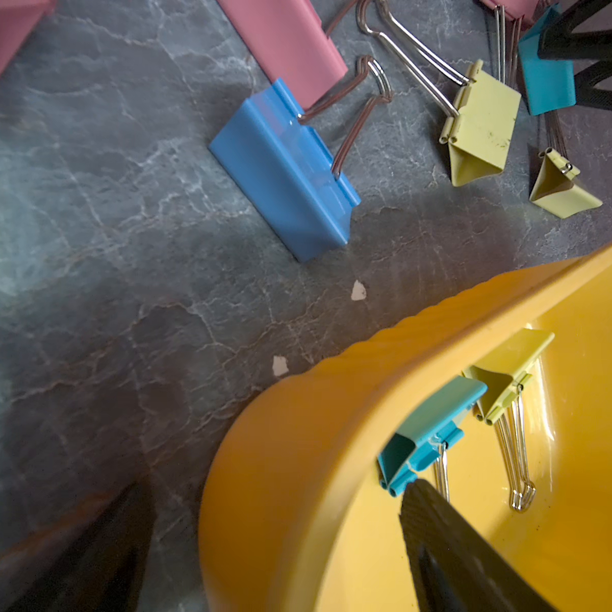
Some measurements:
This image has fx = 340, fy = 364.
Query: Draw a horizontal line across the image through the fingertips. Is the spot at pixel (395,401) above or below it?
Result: Above
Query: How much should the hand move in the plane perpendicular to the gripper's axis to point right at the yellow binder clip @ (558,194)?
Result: Right: 19 cm, up: 4 cm
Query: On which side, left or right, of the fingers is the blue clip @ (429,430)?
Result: Right
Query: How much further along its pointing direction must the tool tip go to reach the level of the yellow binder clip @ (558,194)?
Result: 18 cm
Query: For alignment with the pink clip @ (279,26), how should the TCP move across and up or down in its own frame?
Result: Right: 0 cm, up: 11 cm
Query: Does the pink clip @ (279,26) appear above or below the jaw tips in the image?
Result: Above
